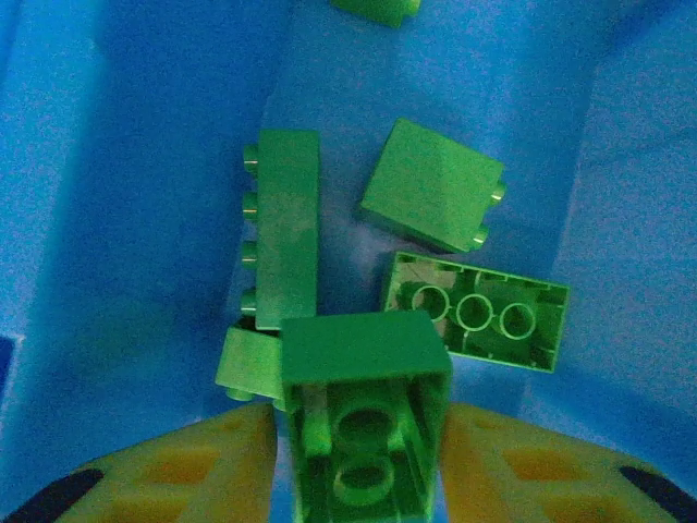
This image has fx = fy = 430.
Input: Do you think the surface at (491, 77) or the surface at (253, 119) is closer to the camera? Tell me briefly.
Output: The closer one is the surface at (253, 119).
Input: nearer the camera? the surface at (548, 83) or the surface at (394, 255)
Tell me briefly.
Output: I'd say the surface at (394, 255).
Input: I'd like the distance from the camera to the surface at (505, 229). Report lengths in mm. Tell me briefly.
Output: Looks like 170 mm.
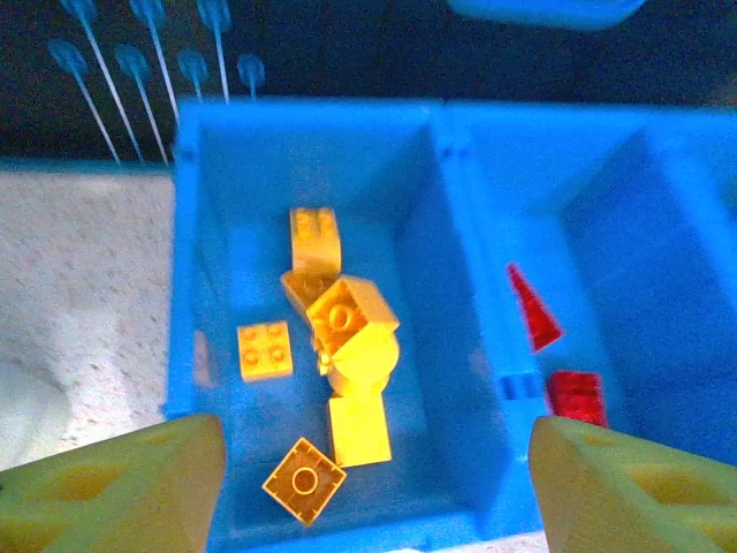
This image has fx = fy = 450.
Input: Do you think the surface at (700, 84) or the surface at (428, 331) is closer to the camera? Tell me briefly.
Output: The closer one is the surface at (428, 331).
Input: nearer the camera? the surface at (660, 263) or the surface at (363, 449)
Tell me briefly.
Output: I'd say the surface at (363, 449).
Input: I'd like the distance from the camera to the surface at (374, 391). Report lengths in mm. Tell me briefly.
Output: Looks like 259 mm.
